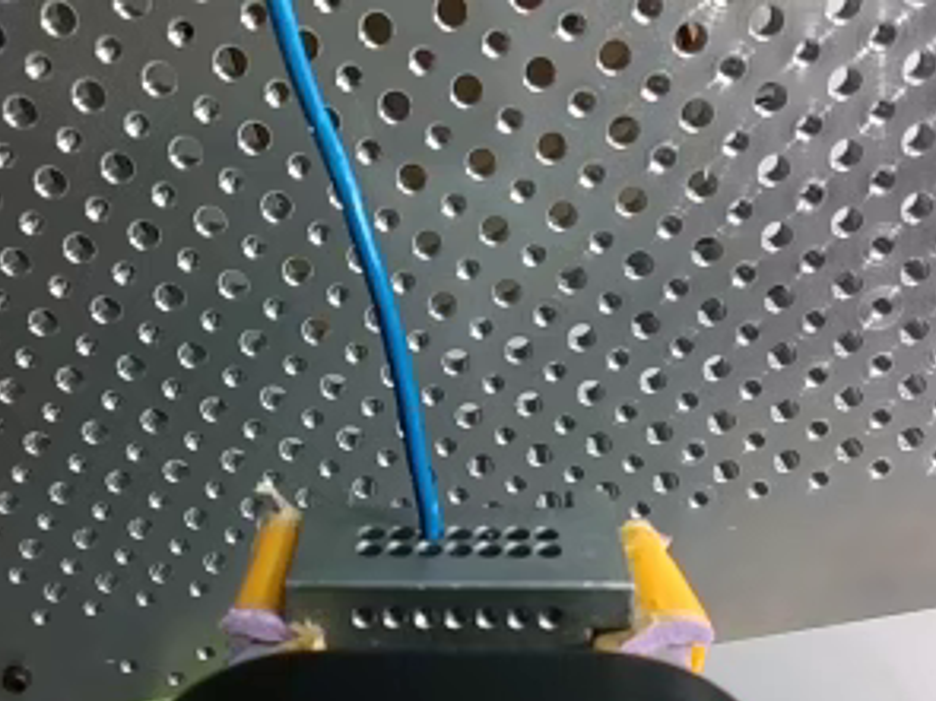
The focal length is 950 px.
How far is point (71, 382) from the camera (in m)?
0.30
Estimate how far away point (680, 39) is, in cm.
25.3
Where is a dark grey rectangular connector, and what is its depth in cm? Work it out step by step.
Location: (521, 585)
Opposite edges: (290, 577), (626, 577)
Span in the image = 626 - 290 = 336 px
Physical span: about 4.0 cm
Distance from the camera = focal length * physical span / span in the image = 950 * 4.0 / 336 = 11.3 cm
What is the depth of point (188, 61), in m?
0.25
